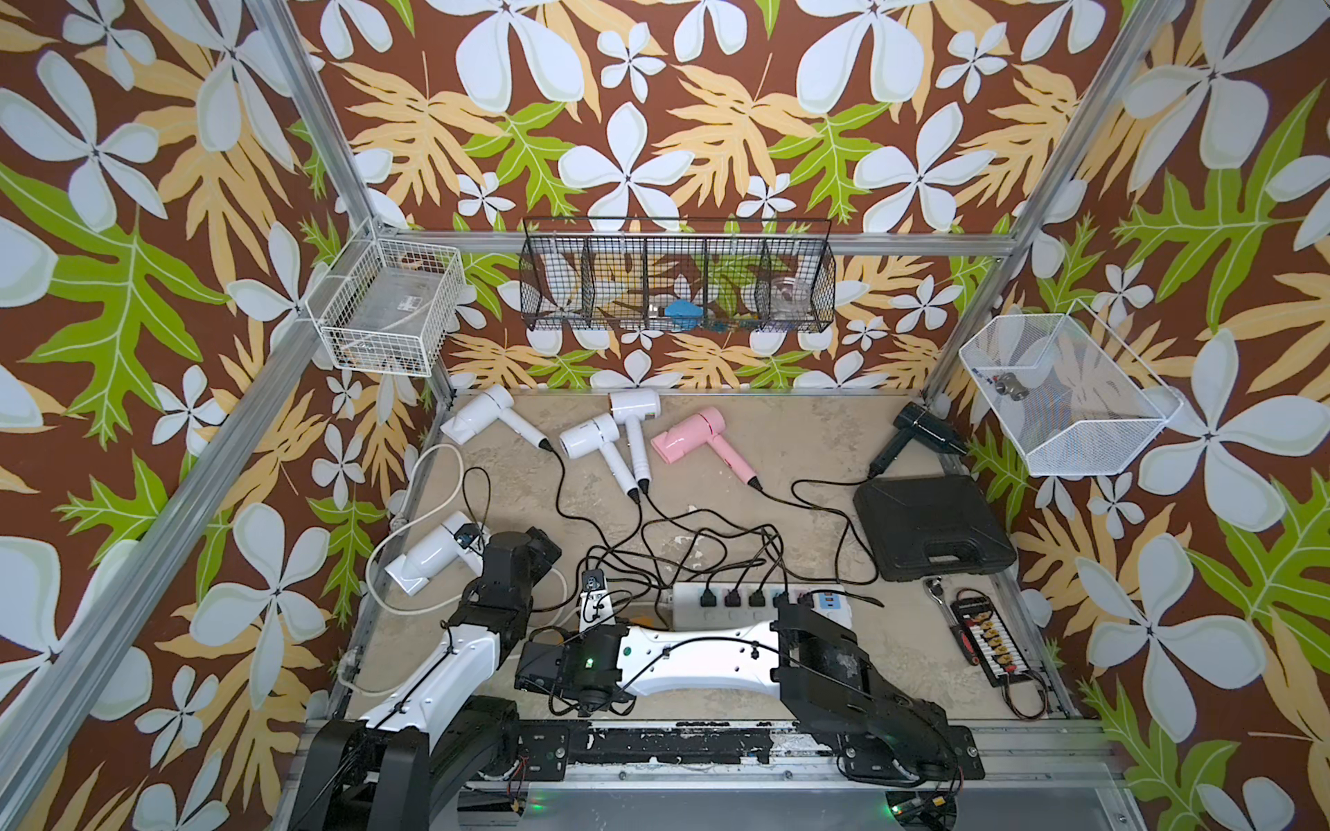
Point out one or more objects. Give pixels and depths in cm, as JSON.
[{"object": "black dryer power cable", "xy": [867, 478], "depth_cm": 107.2}, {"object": "blue object in basket", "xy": [686, 315], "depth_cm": 95.7}, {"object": "black plastic tool case", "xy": [920, 527], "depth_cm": 93.2}, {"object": "pink hair dryer", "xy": [704, 427], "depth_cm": 109.3}, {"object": "metal clip in basket", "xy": [1010, 384], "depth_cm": 87.0}, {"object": "white mesh basket", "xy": [1075, 399], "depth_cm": 82.9}]
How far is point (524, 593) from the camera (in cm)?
72.4
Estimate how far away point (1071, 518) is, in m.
0.84
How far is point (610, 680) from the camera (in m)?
0.55
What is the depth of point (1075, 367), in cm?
82.9
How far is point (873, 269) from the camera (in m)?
1.01
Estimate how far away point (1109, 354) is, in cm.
75.6
